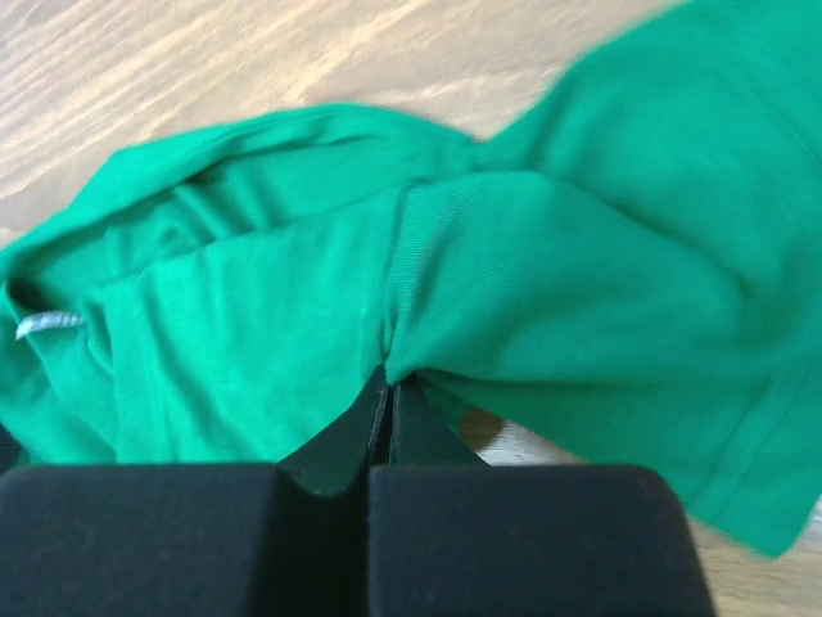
If the gripper moved a little to the left in this view, would it get closer to the small white neck label located at <49, 320>?
1) yes
2) no
1
Bucketing x into two bins where bin 0 is the left half, which does the part of the green cloth located at <595, 275> fall in, column 1 or column 0?
1) column 1
2) column 0
1
